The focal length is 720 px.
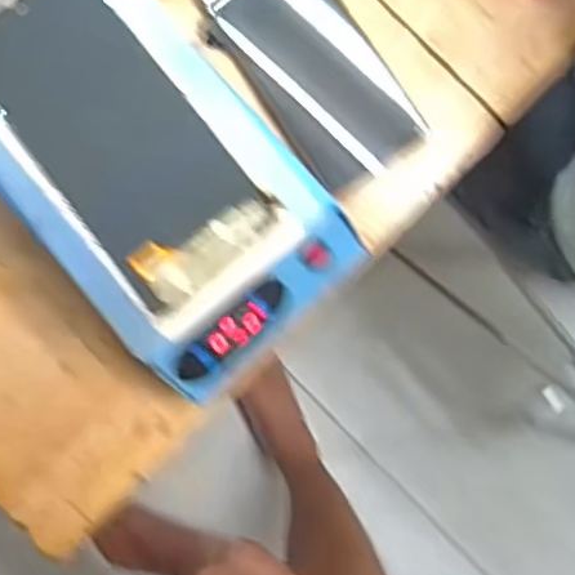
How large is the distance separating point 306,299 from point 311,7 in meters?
0.187

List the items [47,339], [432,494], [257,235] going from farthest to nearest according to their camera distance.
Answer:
1. [432,494]
2. [47,339]
3. [257,235]

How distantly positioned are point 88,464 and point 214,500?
0.773 meters

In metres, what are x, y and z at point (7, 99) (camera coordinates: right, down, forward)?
(-0.184, -0.122, 0.438)

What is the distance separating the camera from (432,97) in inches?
18.39

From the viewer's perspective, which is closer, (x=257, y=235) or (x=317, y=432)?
(x=257, y=235)

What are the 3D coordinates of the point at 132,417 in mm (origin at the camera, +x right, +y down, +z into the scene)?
(-100, 79, 465)

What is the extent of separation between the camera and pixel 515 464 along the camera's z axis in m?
1.223

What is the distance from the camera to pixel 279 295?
41.3 centimetres

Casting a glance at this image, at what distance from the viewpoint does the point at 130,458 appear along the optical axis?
1.537ft

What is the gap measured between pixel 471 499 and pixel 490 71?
35.68 inches

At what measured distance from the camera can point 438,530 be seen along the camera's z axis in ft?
4.141

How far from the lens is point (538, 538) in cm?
123.7

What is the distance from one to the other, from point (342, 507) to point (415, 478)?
305 mm

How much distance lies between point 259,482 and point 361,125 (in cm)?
83.8

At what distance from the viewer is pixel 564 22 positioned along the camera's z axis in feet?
1.539

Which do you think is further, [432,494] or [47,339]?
[432,494]

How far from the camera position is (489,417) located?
121.9 cm

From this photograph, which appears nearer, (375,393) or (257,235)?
(257,235)

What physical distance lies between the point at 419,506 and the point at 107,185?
0.940 metres

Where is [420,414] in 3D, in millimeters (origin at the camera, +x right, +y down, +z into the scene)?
(201, 188, 1257)

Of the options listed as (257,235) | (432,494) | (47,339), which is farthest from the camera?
(432,494)

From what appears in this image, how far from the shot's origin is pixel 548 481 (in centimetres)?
122.5
